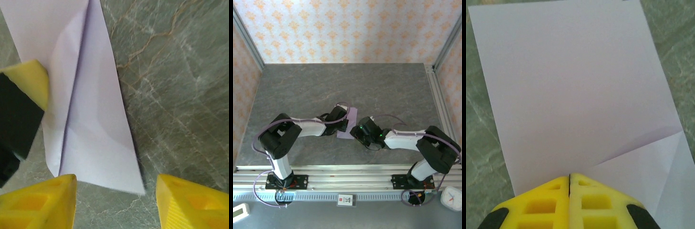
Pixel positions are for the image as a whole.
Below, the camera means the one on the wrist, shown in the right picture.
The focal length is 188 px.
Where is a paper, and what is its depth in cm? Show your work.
Position in the image: (573, 95)
Edges: (500, 142), (672, 97)
Span in the image = sqrt((672 - 500)^2 + (142 - 97)^2) = 178 px
True span ≈ 10.0 cm
Distance = focal length * true span / span in the image = 188 * 10.0 / 178 = 10.6 cm
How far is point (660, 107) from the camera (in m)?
0.11
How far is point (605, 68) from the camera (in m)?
0.11
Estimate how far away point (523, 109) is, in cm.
10.0
